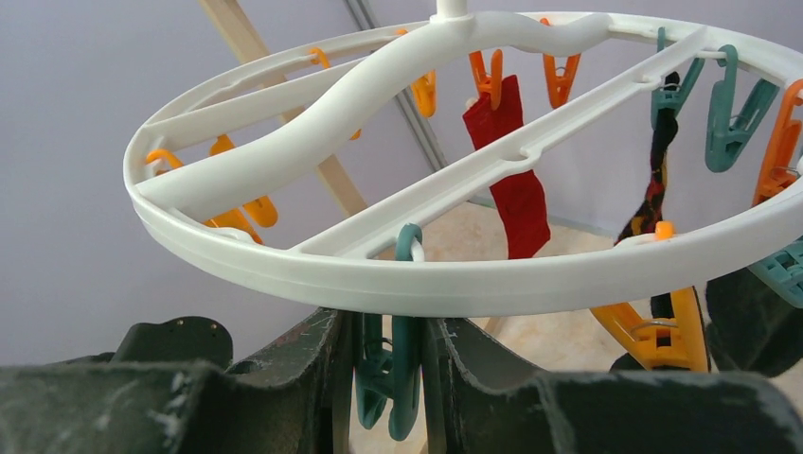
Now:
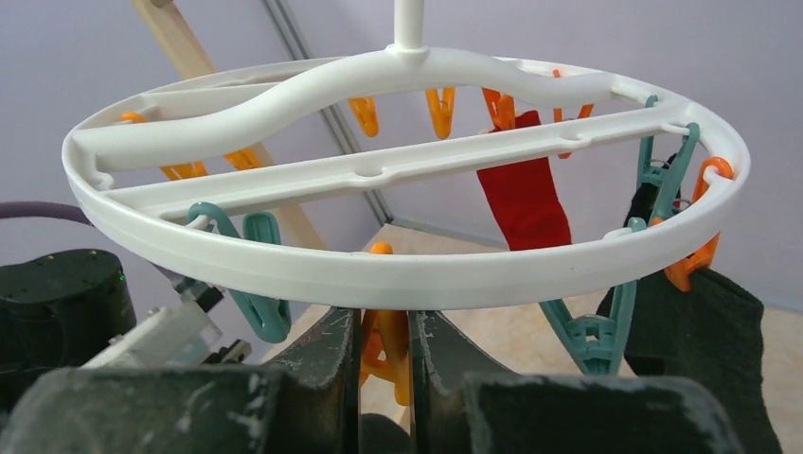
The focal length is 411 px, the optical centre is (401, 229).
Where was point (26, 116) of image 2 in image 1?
[130, 98]
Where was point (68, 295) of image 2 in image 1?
moved
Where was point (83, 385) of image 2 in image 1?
on the gripper
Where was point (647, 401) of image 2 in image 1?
on the gripper
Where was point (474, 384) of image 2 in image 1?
on the gripper
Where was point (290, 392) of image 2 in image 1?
on the gripper
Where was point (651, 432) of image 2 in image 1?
on the gripper
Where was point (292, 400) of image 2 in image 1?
on the gripper
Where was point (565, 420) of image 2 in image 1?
on the gripper
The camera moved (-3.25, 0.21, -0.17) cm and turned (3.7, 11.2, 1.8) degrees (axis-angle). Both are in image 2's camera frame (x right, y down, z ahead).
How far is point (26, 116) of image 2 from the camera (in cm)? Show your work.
In image 1: (130, 98)
Lens distortion: small
Without the rotation = (130, 98) rotated by (-3.7, -11.2, -1.8) degrees = (-1, 118)
Shift in x = -1 - 26 = -27 px
Pixels from centre = -1 - 401 = -402 px
Depth = (focal length * move right - pixels from centre * move ahead) / shift = (411 * (-3.25) - (-402) * (-0.17)) / (-27) = (-1335.75 - 68.34) / (-27) = -1404.09 / (-27) = 52.0 cm
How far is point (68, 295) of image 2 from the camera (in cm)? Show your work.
In image 1: it moved, so can't triangulate
Depth ≈ 21.9 cm
